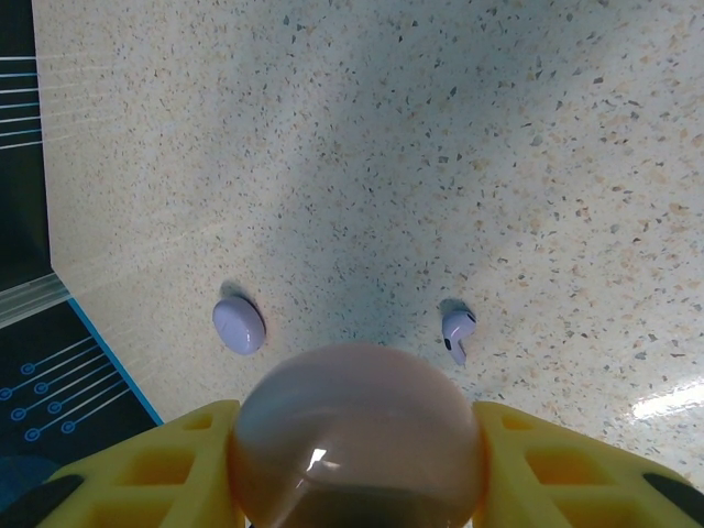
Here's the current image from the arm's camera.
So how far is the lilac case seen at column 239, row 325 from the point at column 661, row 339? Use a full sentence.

The distance of the lilac case seen at column 239, row 325 from the point at column 661, row 339 is about 26 cm.

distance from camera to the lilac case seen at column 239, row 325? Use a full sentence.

The lilac case seen at column 239, row 325 has a depth from the camera of 33 cm.

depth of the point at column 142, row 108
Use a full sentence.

In this image, the depth of the point at column 142, row 108 is roughly 32 cm.

